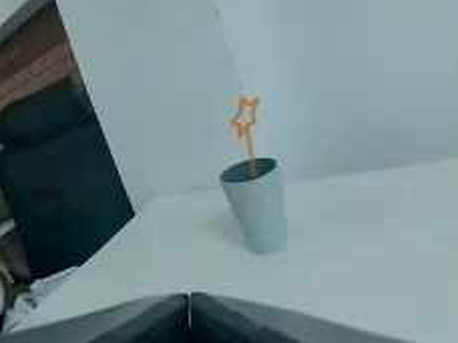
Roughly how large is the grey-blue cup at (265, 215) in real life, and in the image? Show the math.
Physical size ~ 13.2 cm
Edge pixels: (243, 160), (279, 250)
Size in pixels = sqrt((279 - 243)**2 + (250 - 160)**2) = 97 px
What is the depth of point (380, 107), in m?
0.61
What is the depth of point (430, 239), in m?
0.30
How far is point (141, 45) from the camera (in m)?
0.62
